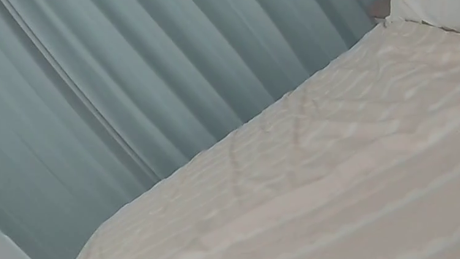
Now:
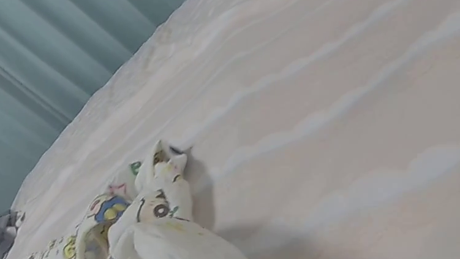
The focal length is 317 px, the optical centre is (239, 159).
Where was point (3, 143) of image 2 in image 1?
[81, 185]
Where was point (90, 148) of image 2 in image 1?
[233, 236]
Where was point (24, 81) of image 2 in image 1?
[117, 128]
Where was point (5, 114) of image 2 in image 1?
[89, 157]
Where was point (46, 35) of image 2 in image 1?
[151, 86]
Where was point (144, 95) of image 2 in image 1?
[333, 186]
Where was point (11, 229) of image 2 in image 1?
out of view
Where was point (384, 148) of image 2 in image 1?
out of view
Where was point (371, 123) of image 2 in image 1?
out of view
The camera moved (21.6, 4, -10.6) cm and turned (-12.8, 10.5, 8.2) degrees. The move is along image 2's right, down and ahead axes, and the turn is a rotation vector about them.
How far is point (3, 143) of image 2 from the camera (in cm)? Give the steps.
Same point in image 1: (81, 185)
Lens distortion: too large to triangulate
Depth by eye: about 175.5 cm
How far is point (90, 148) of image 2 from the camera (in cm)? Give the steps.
Same point in image 1: (233, 236)
Lens distortion: too large to triangulate
Depth by eye: about 62.2 cm
